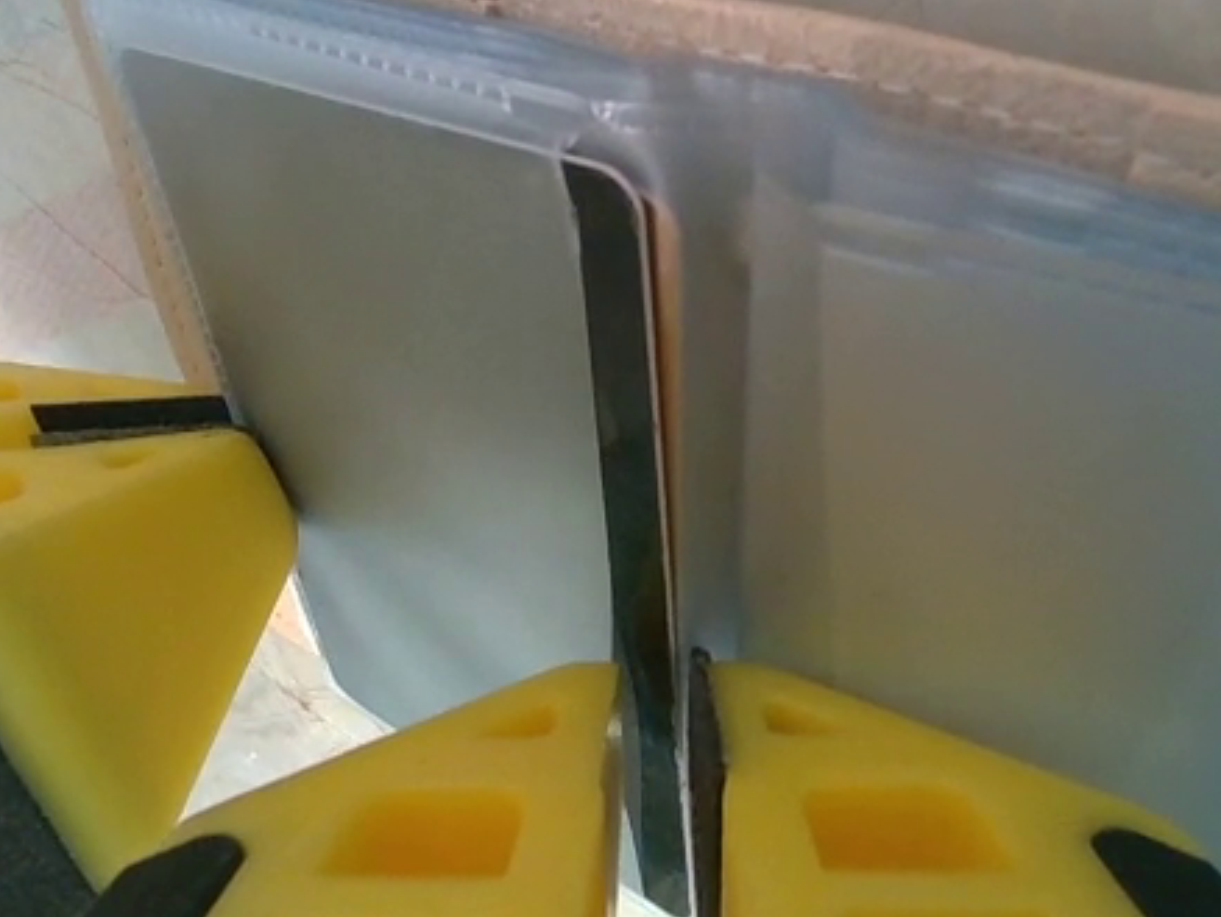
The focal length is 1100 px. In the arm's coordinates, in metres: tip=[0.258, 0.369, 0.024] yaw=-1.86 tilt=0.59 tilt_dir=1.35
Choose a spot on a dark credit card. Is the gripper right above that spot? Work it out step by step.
Dark credit card: at (625, 444)
Going straight down, the gripper lands at: (691, 678)
Gap right in the image ≈ -0.007 m
Gap up in the image ≈ 0.022 m
Image right, in the arm's axes = (cos(yaw), sin(yaw)) = (cos(-1.86), sin(-1.86)) = (-0.285, -0.958)
Image up, in the arm's axes = (-sin(yaw), cos(yaw)) = (0.958, -0.285)
Move = gap right · image right + gap up · image up = -0.007 · (-0.285, -0.958) + 0.022 · (0.958, -0.285) = (0.023, 0.000) m
Target = tip + move = (0.258, 0.369) + (0.023, 0.000) = (0.281, 0.369) m
Length of the move = √(0.023² + 0.000²) = 0.023 m
Lined up (within 0.02 m)? 0.023 ≥ 0.02, so no
